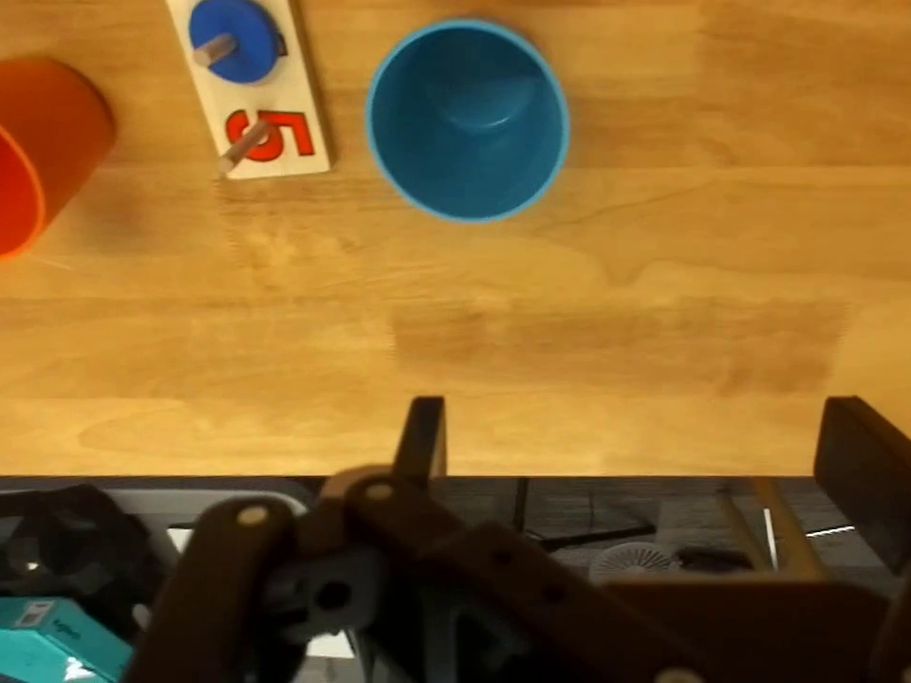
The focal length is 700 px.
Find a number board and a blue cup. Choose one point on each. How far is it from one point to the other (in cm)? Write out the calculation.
Number board: pixel (260, 93), depth ≈ 33.0 cm
Blue cup: pixel (468, 120), depth ≈ 34.5 cm
Gap across the image ≈ 9.8 cm
Depth gap = 34.5 − 33.0 = 1.5 cm
Total distance = √(gap across the image² + depth gap²) = √(9.8² + 1.5²) = 9.9 cm
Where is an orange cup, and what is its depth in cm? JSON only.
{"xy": [42, 132], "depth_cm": 29.1}
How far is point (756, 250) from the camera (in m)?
0.39
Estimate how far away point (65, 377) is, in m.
0.45
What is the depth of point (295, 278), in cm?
40.1
